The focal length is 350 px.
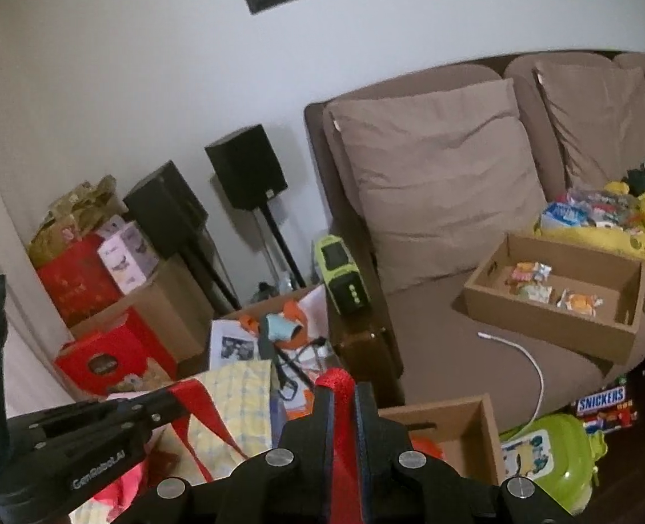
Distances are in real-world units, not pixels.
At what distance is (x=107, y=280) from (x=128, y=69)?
71.8cm

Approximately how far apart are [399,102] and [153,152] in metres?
0.815

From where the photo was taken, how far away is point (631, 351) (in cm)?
42.0

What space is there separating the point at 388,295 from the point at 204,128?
0.801 meters

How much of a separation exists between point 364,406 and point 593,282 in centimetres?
79.7

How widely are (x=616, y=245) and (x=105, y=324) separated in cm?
130.7

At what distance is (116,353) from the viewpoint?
2.700ft

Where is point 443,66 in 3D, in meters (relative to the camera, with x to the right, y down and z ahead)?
(0.377, -0.644, 0.967)

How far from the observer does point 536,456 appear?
0.480m

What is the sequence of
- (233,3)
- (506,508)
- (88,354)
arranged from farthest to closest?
(233,3) → (88,354) → (506,508)

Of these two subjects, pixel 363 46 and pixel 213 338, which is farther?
pixel 363 46

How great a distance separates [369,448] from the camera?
0.261 feet

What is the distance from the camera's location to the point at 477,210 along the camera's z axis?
0.832 metres

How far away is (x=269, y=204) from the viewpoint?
122.5 cm

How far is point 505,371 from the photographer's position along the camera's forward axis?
0.564 metres

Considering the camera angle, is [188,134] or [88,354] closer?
[88,354]

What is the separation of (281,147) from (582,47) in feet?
4.320

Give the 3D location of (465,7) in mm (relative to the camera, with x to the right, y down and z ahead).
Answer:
(478, -919, 926)

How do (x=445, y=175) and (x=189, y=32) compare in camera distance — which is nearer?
(x=445, y=175)

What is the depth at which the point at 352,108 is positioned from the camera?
89.0 centimetres

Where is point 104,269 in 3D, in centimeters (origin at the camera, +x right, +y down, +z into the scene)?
(-62.5, 0.6, 86.9)

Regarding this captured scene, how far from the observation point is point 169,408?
181 millimetres

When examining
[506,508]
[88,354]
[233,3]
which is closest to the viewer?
[506,508]
